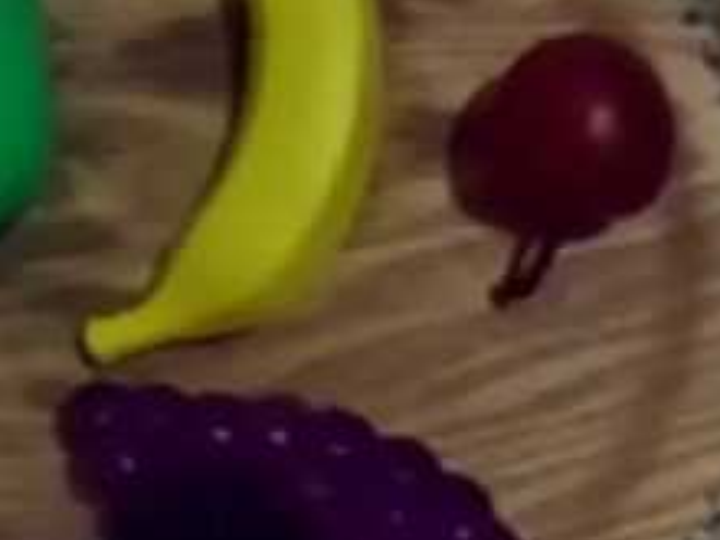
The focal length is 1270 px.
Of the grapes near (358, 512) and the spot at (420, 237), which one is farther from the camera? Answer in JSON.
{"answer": "spot at (420, 237)"}
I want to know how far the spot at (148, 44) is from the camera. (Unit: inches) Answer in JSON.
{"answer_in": 13.6}
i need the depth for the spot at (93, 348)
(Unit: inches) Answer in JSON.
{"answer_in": 12.5}
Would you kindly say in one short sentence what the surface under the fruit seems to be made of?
It seems to be made of wood, judging by its grain.
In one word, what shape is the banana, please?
Curved
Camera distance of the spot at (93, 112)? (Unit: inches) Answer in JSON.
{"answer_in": 13.4}
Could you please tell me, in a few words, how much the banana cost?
Can't tell from the photo.
